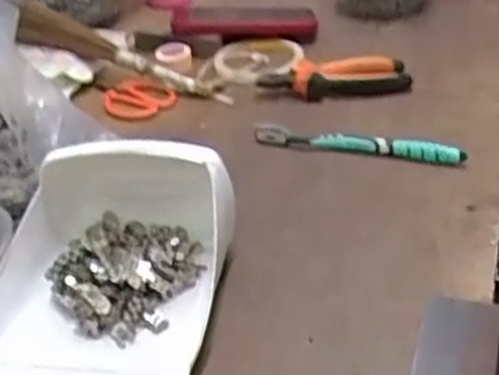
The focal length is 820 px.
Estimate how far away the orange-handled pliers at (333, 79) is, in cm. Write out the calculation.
Edge pixels: (255, 83), (409, 75)
Actual span parallel to the image plane ~ 15.7 cm
Apparent span = sqrt((409 - 255)**2 + (83 - 75)**2) = 154 px
Depth = focal length * actual span / apparent span = 820 * 15.7 / 154 = 83.6 cm
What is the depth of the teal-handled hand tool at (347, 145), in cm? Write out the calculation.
Edge pixels: (253, 131), (467, 157)
Actual span parallel to the image plane ~ 19.2 cm
Apparent span = sqrt((467 - 253)**2 + (157 - 131)**2) = 216 px
Depth = focal length * actual span / apparent span = 820 * 19.2 / 216 = 72.9 cm
